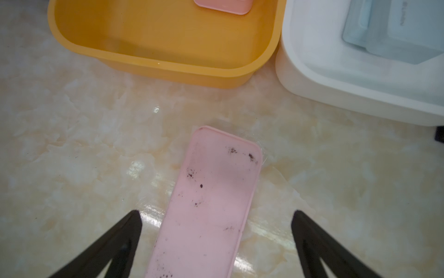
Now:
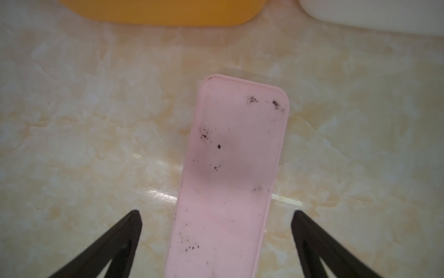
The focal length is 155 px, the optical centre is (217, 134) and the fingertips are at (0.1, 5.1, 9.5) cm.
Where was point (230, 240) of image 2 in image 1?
[201, 273]
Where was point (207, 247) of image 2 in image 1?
[179, 277]
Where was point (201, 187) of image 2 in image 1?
[182, 220]
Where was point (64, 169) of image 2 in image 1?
[68, 184]
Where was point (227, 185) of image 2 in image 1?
[204, 221]
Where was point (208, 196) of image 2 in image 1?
[186, 229]
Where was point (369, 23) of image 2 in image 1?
[331, 102]
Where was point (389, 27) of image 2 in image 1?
[347, 107]
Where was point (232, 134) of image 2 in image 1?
[213, 176]
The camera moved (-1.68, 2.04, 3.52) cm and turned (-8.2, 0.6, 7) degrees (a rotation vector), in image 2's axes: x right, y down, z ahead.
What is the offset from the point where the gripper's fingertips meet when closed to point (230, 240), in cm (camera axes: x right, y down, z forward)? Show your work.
In image 1: (201, 273)
Lens distortion: small, but non-square pixels can throw off triangulation
Depth by eye ≈ 15.2 cm
Right of the camera ≈ 1.3 cm
Down from the camera ≈ 9.7 cm
Offset = (right, down, depth) − fingertips = (1.3, 9.7, 15.2) − (0.1, 5.1, 9.5) = (1.2, 4.6, 5.7) cm
Would the fingertips close on that exact spot? no
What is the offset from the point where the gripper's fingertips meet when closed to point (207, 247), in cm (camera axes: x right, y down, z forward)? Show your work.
In image 1: (179, 277)
Lens distortion: small, but non-square pixels can throw off triangulation
Depth by eye ≈ 15.5 cm
Right of the camera ≈ -1.0 cm
Down from the camera ≈ 10.6 cm
Offset = (right, down, depth) − fingertips = (-1.0, 10.6, 15.5) − (0.1, 5.1, 9.5) = (-1.1, 5.5, 6.0) cm
Would the fingertips close on that exact spot? no
